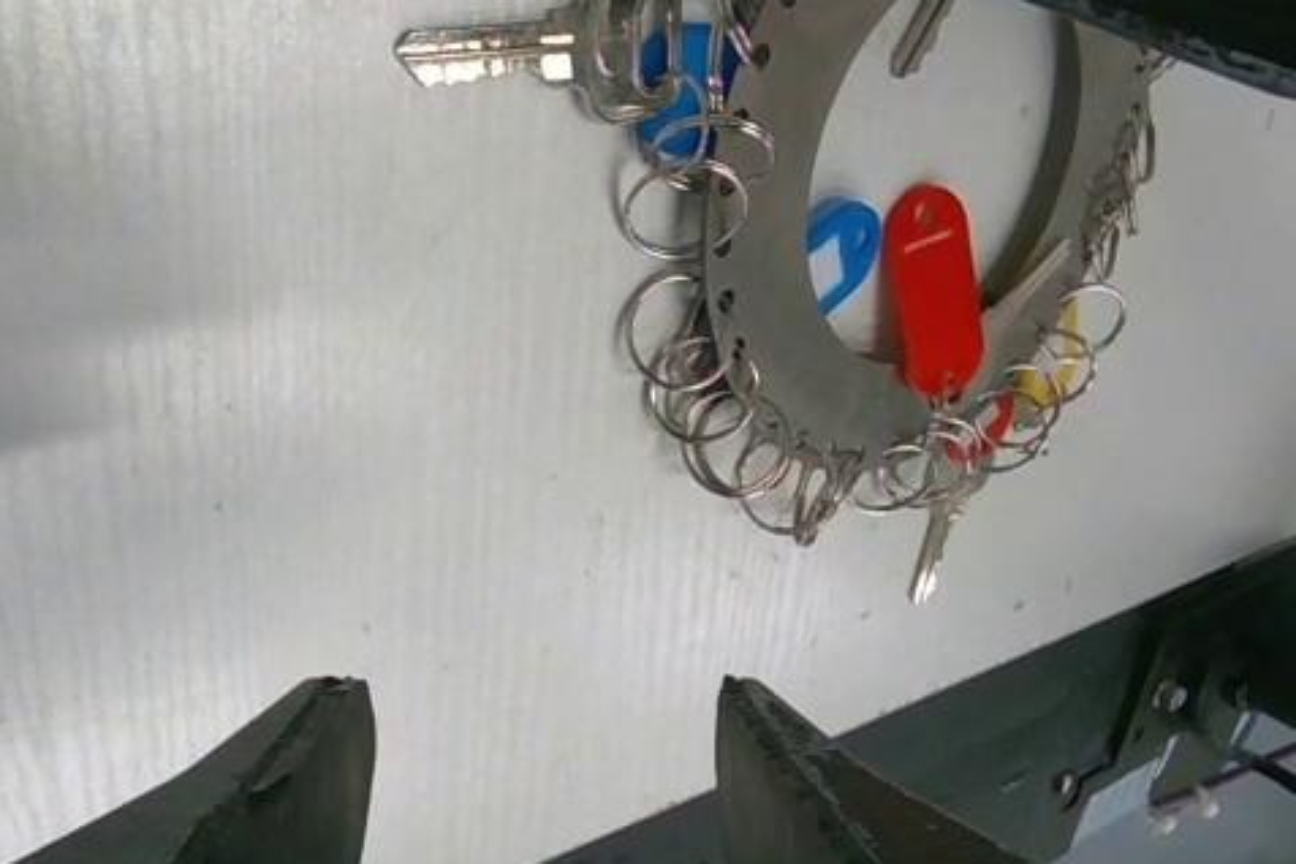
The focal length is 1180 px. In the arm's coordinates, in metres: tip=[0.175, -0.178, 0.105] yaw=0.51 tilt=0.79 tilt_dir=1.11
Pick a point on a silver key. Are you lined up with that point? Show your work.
Silver key: at (571, 47)
Going straight down, the gripper lands at: (251, 505)
Gap right in the picture ≈ 0.065 m
Gap up in the picture ≈ 0.070 m
Picture right, in the arm's axes = (cos(yaw), sin(yaw)) = (cos(0.51), sin(0.51)) = (0.873, 0.488)
Picture up, in the arm's axes = (-sin(yaw), cos(yaw)) = (-0.488, 0.873)
Move = gap right · picture right + gap up · picture up = 0.065 · (0.873, 0.488) + 0.070 · (-0.488, 0.873) = (0.023, 0.093) m
Target = tip + move = (0.175, -0.178) + (0.023, 0.093) = (0.198, -0.085) m
Length of the move = √(0.023² + 0.093²) = 0.096 m
Lined up (within 0.02 m)? 0.096 ≥ 0.02, so no
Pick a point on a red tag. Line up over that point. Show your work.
Red tag: at (930, 251)
Going straight down, the gripper lands at: (251, 505)
Gap right in the picture ≈ 0.164 m
Gap up in the picture ≈ 0.024 m
Picture right, in the arm's axes = (cos(yaw), sin(yaw)) = (cos(0.51), sin(0.51)) = (0.873, 0.488)
Picture up, in the arm's axes = (-sin(yaw), cos(yaw)) = (-0.488, 0.873)
Move = gap right · picture right + gap up · picture up = 0.164 · (0.873, 0.488) + 0.024 · (-0.488, 0.873) = (0.131, 0.101) m
Target = tip + move = (0.175, -0.178) + (0.131, 0.101) = (0.306, -0.077) m
Length of the move = √(0.131² + 0.101²) = 0.165 m
Lined up before moving (within 0.02 m)? 0.165 ≥ 0.02, so no
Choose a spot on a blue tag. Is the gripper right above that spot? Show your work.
Blue tag: at (843, 224)
Going straight down, the gripper lands at: (251, 505)
Gap right in the picture ≈ 0.136 m
Gap up in the picture ≈ 0.033 m
Picture right, in the arm's axes = (cos(yaw), sin(yaw)) = (cos(0.51), sin(0.51)) = (0.873, 0.488)
Picture up, in the arm's axes = (-sin(yaw), cos(yaw)) = (-0.488, 0.873)
Move = gap right · picture right + gap up · picture up = 0.136 · (0.873, 0.488) + 0.033 · (-0.488, 0.873) = (0.103, 0.095) m
Target = tip + move = (0.175, -0.178) + (0.103, 0.095) = (0.278, -0.083) m
Length of the move = √(0.103² + 0.095²) = 0.140 m
Lined up (within 0.02 m)? 0.140 ≥ 0.02, so no
